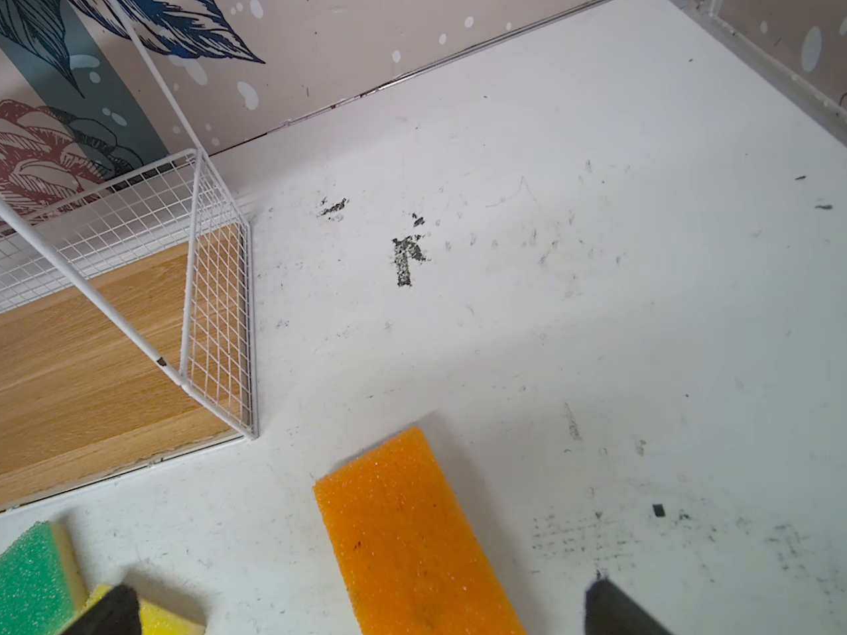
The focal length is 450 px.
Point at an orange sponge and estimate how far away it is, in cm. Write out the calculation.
Pixel: (424, 583)
Edges: (355, 616), (482, 550)
Span in pixels = √((482 - 355)² + (616 - 550)²) = 143 px
Physical span ≈ 6.7 cm
Depth = focal length × physical span / span in pixels = 450 × 6.7 / 143 = 21.1 cm
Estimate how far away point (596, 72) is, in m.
0.382
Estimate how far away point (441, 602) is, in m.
0.205
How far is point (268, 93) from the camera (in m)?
0.486
